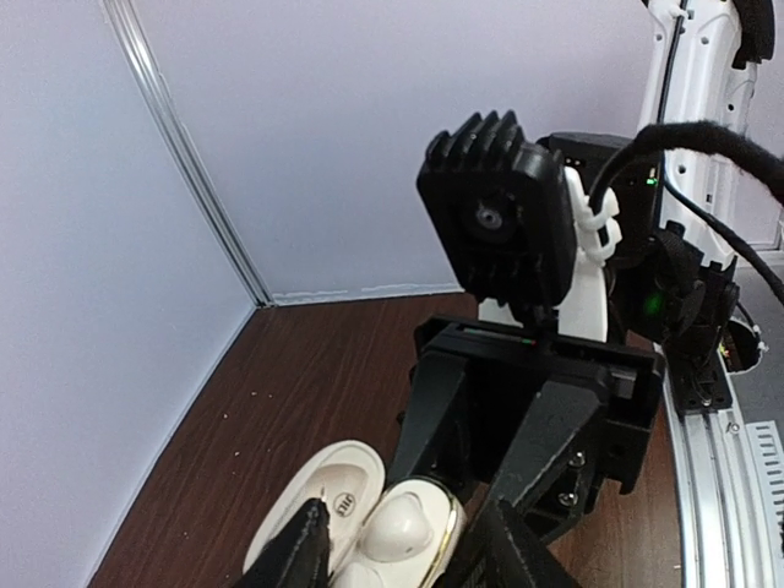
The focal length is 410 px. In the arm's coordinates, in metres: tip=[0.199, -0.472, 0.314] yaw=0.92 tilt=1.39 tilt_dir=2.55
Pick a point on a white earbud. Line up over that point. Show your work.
White earbud: at (398, 533)
Where the gripper would land: (407, 520)
Offset right in the picture ≈ 0.000 m
Offset up in the picture ≈ -0.006 m
Picture right, in the arm's axes = (cos(yaw), sin(yaw)) = (cos(0.92), sin(0.92)) = (0.606, 0.796)
Picture up, in the arm's axes = (-sin(yaw), cos(yaw)) = (-0.796, 0.606)
Move = offset right × picture right + offset up × picture up = 0.000 × (0.606, 0.796) + (-0.006) × (-0.796, 0.606) = (0.005, -0.004) m
Target = tip + move = (0.199, -0.472) + (0.005, -0.004) = (0.204, -0.476) m
Length of the move = √(0.005² + (-0.004)²) = 0.006 m
Already lined up (within 0.02 m)? 0.006 < 0.02, so yes
